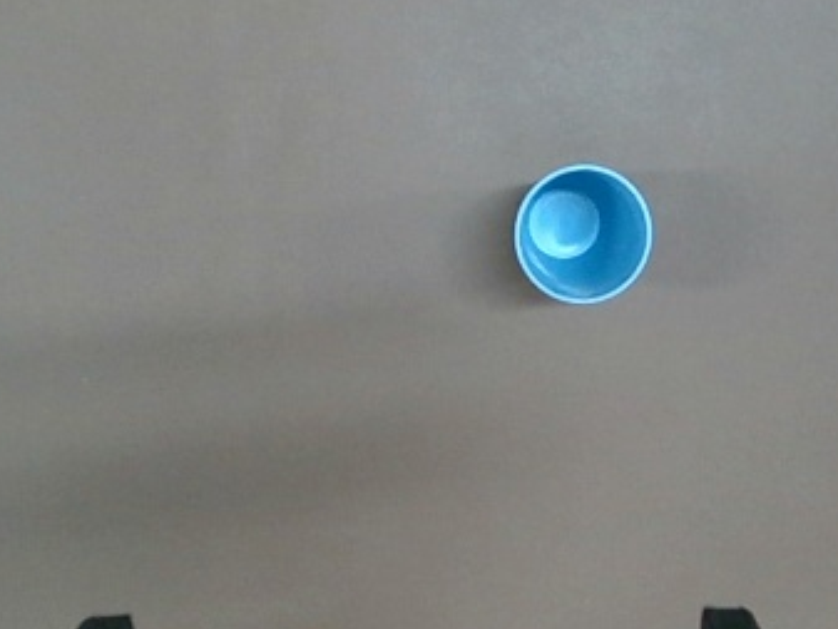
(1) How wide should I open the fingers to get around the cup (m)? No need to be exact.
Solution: 0.09 metres.
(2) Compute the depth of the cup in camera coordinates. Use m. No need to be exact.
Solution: 0.65 metres.
